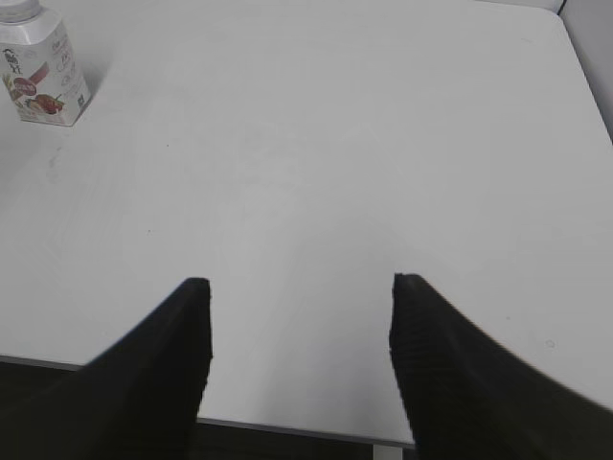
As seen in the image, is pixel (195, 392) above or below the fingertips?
In the image, pixel (195, 392) is below the fingertips.

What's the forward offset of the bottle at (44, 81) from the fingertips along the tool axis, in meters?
Around 0.304 m to go.

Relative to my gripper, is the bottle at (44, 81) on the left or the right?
The bottle at (44, 81)? left.

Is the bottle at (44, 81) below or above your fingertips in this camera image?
In the camera image, the bottle at (44, 81) is above the fingertips.

